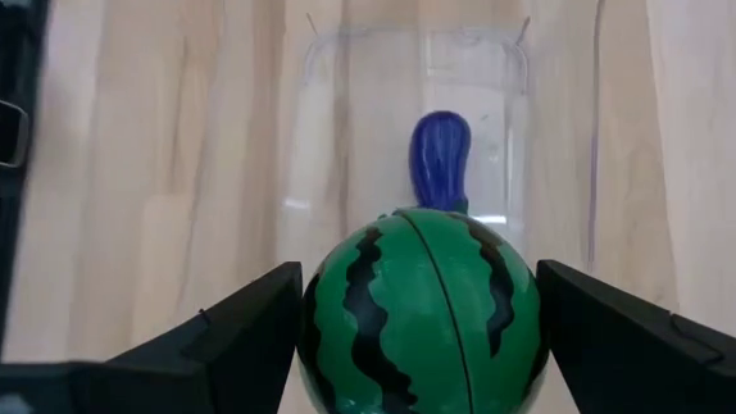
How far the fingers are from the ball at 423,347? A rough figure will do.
about 3 cm

